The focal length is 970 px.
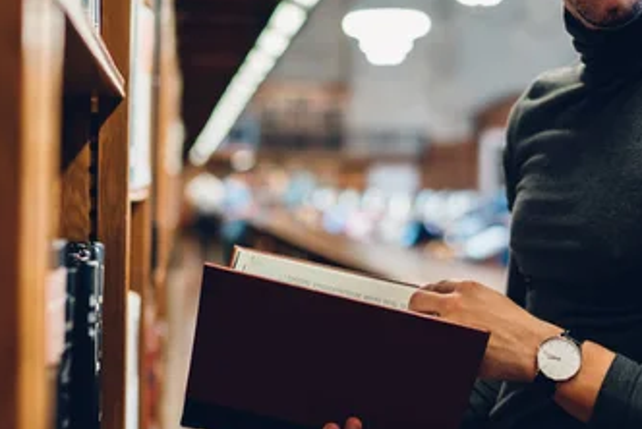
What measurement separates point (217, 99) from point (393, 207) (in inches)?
385

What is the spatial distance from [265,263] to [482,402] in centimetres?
42

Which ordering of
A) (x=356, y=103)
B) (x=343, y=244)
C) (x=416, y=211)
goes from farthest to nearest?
(x=356, y=103) → (x=416, y=211) → (x=343, y=244)

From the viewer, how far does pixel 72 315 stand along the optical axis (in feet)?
2.91

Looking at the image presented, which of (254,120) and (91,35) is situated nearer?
(91,35)

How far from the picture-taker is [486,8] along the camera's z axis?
21819 mm

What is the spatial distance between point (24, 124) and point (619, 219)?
0.73m

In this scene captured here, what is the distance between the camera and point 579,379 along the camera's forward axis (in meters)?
1.00

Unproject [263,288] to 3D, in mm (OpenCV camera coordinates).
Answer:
(-59, 77, 1010)

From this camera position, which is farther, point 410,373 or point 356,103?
point 356,103

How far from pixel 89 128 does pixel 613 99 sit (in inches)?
27.1

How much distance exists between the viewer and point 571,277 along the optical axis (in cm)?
110

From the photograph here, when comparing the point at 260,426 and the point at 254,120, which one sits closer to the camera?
the point at 260,426

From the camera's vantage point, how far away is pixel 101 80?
1.08 m

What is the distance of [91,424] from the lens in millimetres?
960

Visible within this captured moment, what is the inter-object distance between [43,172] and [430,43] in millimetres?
22636

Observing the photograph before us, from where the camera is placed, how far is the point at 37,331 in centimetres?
51

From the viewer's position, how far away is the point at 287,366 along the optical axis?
106 centimetres

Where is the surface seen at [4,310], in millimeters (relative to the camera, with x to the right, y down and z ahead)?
(-154, 47, 483)

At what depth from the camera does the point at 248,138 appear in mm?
24631

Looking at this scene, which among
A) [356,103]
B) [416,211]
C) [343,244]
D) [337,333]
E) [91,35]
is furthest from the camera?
[356,103]

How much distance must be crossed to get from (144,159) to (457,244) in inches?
368

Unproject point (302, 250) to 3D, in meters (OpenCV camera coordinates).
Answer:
(-0.13, 0.26, 6.93)
